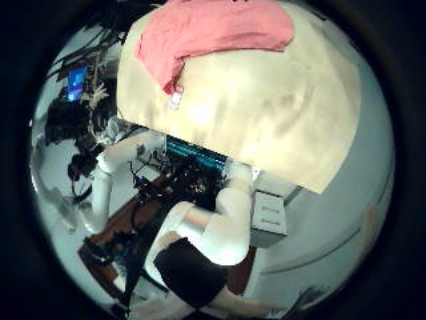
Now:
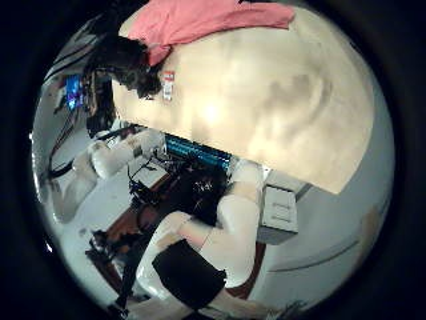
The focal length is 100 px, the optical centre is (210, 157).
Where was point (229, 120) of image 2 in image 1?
[227, 129]
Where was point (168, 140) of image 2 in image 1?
[169, 143]
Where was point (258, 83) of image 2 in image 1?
[253, 101]
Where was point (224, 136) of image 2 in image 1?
[222, 142]
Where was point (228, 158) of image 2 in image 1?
[223, 160]
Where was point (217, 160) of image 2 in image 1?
[214, 163]
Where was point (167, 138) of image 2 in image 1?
[168, 140]
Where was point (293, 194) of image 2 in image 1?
[282, 199]
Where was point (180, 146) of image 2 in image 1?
[180, 148]
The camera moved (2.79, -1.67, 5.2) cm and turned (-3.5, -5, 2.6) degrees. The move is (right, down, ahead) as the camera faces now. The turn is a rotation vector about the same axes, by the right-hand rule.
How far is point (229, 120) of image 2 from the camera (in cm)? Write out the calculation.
Match in image 1: (227, 129)
Lens distortion: small
With the camera's turn undone = (227, 129) rotated by (3.5, 5, -2.6) degrees = (235, 121)
Disparity in x = 235 − 229 = 6 px, too small to triangulate
Depth ≈ 24.6 cm
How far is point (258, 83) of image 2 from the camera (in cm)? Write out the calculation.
Match in image 1: (253, 101)
Lens distortion: too large to triangulate
Depth ≈ 17.1 cm
